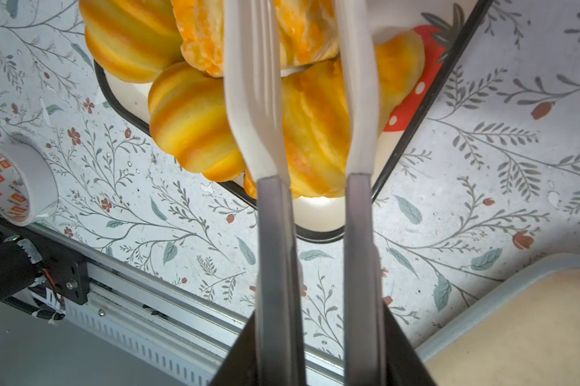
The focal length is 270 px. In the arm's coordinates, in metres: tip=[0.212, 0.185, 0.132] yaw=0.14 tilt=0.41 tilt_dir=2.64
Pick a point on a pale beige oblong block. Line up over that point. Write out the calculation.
Pale beige oblong block: pixel (560, 335)
Where the gripper would land: (377, 196)
Error right in the picture ~ 0.107 m
Error up in the picture ~ -0.048 m
Picture right, in the arm's axes = (cos(yaw), sin(yaw)) = (cos(0.14), sin(0.14)) = (0.990, 0.140)
Picture up, in the arm's axes = (-sin(yaw), cos(yaw)) = (-0.140, 0.990)
Move = error right * picture right + error up * picture up = 0.107 * (0.990, 0.140) + (-0.048) * (-0.140, 0.990) = (0.113, -0.033) m
New position = tip + move = (0.212, 0.185) + (0.113, -0.033) = (0.325, 0.152) m
Distance to move = sqrt(0.113**2 + (-0.033)**2) = 0.118 m
Lined up to begin with (within 0.02 m)? 0.118 >= 0.02, so no
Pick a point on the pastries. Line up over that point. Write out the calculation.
Pastries: pixel (308, 5)
Where the gripper would land: (377, 196)
Error right in the picture ~ -0.034 m
Error up in the picture ~ 0.114 m
Picture right, in the arm's axes = (cos(yaw), sin(yaw)) = (cos(0.14), sin(0.14)) = (0.990, 0.140)
Picture up, in the arm's axes = (-sin(yaw), cos(yaw)) = (-0.140, 0.990)
Move = error right * picture right + error up * picture up = -0.034 * (0.990, 0.140) + 0.114 * (-0.140, 0.990) = (-0.050, 0.108) m
New position = tip + move = (0.212, 0.185) + (-0.050, 0.108) = (0.162, 0.293) m
Distance to move = sqrt((-0.050)**2 + 0.108**2) = 0.119 m
Lined up to begin with (within 0.02 m)? 0.119 >= 0.02, so no
